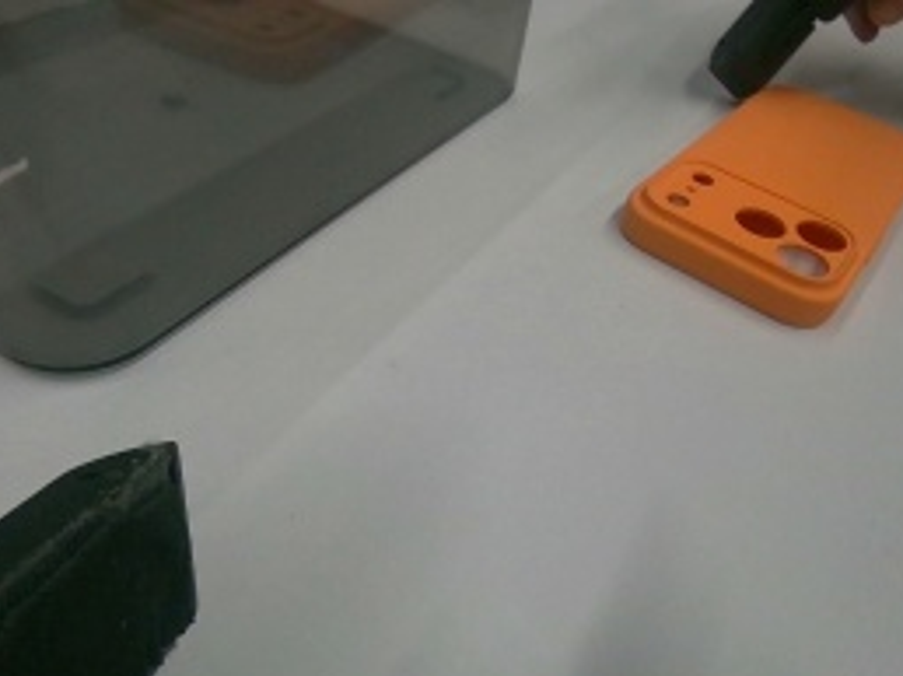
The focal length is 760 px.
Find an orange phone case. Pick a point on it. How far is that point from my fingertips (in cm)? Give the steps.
Where the fingertips would meet: at (562, 464), depth ≈ 11.2 cm
Orange phone case: at (764, 211), depth ≈ 24.7 cm
Ahead = object depth - fingertip depth = 24.7 - 11.2 = 13.5 cm
Right of the fingertips ≈ 7.9 cm
Down from the fingertips ≈ -7.4 cm
Straight-line distance = √(ahead² + right² + down²) = √(13.5² + 7.9² + (-7.4)²) = 17.3 cm
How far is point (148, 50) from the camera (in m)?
0.14
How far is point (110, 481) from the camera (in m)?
0.07
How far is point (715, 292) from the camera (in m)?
0.24
